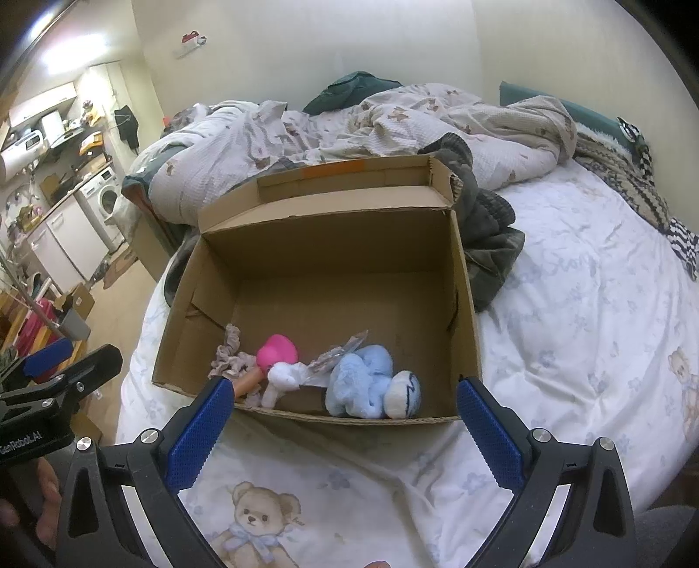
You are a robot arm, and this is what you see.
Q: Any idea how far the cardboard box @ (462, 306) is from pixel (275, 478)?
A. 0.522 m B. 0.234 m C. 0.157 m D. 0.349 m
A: B
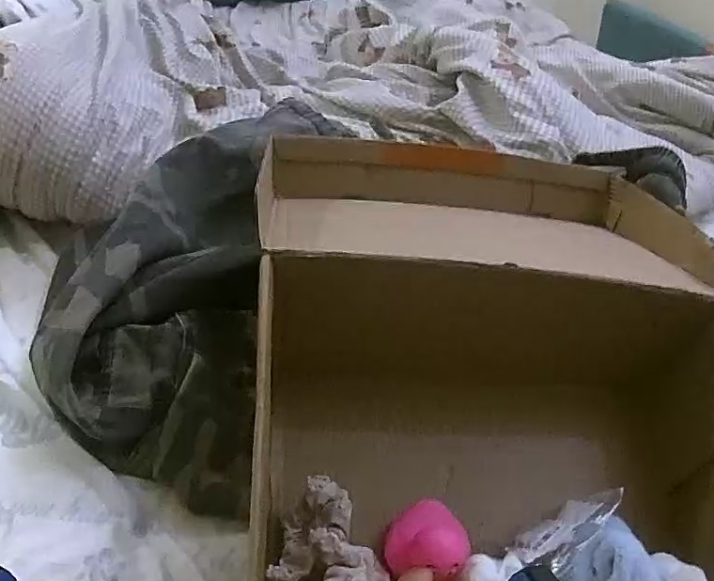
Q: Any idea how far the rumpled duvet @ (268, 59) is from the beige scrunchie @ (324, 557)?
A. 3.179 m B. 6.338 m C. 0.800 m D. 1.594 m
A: C
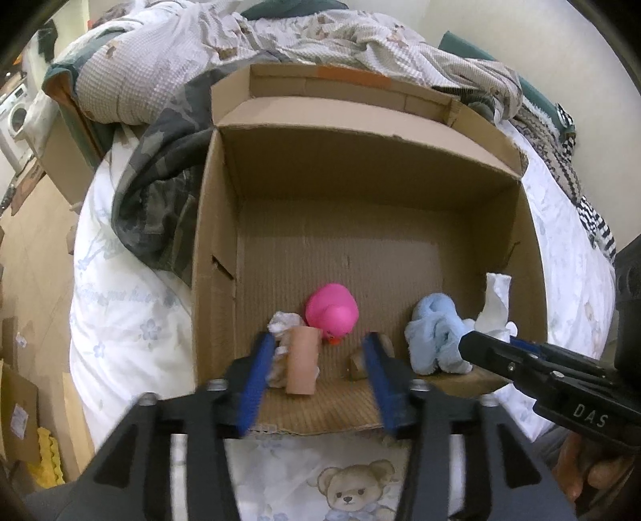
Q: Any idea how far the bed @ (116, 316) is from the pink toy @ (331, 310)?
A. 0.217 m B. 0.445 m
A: A
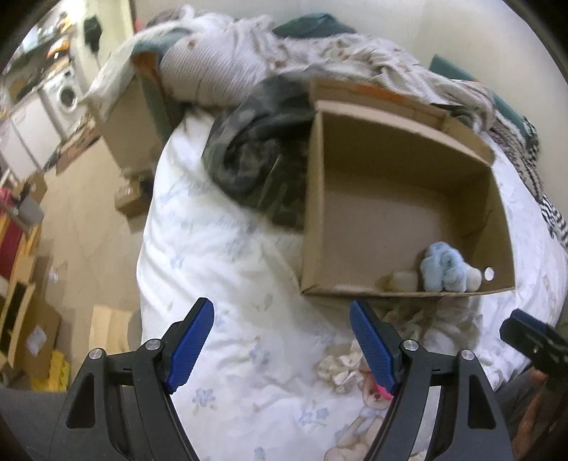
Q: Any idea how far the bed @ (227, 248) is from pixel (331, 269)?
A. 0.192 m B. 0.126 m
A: B
